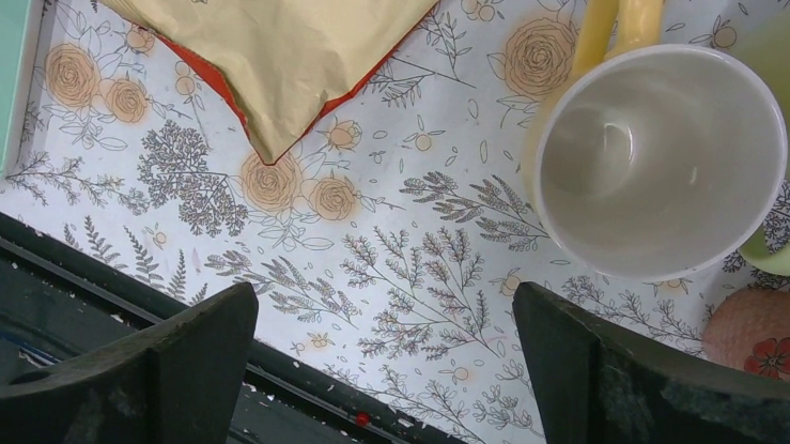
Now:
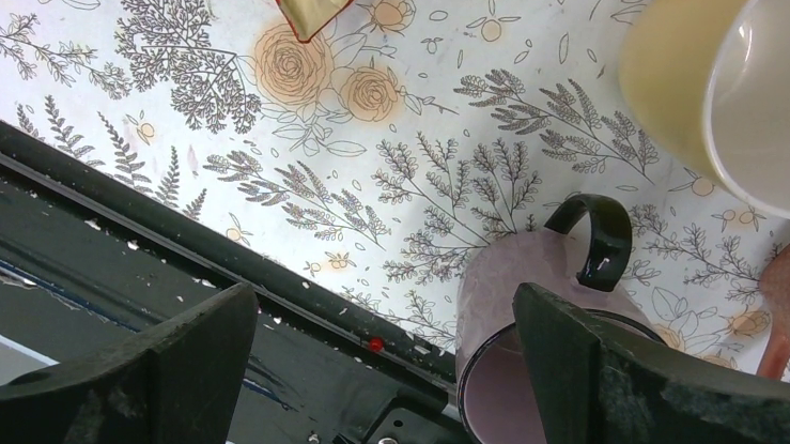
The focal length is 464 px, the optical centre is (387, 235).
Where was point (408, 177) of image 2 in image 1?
[371, 264]
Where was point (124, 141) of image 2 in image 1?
[143, 248]
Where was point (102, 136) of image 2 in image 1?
[126, 244]
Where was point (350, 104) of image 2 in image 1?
[317, 207]
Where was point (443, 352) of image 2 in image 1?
[424, 424]
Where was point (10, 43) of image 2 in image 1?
[62, 179]
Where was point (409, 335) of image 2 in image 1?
[392, 409]
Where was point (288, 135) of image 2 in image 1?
[270, 235]
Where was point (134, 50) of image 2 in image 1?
[151, 177]
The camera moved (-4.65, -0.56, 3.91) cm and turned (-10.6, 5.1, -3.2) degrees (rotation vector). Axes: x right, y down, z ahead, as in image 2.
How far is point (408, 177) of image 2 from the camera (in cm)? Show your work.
In image 1: (371, 264)
Lens distortion: small
Corrected for the turn = (371, 264) rotated by (10.6, -5.1, 3.2) degrees = (330, 176)
Parallax in x = 330 - 408 = -78 px
Pixels from centre = 330 - 387 = -57 px
Depth = (focal length · move right - pixels from centre · move ahead) / parallax = (464 · (-4.65) - (-57) · 3.91) / (-78) = (-2157.6 - (-222.87)) / (-78) = -1934.73 / (-78) = 24.8 cm
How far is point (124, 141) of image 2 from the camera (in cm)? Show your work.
In image 1: (143, 248)
Lens distortion: small
Corrected for the turn = (143, 248) rotated by (10.6, -5.1, 3.2) degrees = (85, 144)
Parallax in x = 85 - 124 = -39 px
Pixels from centre = 85 - 387 = -302 px
Depth = (focal length · move right - pixels from centre · move ahead) / parallax = (464 · (-4.65) - (-302) · 3.91) / (-39) = (-2157.6 - (-1180.82)) / (-39) = -976.78 / (-39) = 25.0 cm
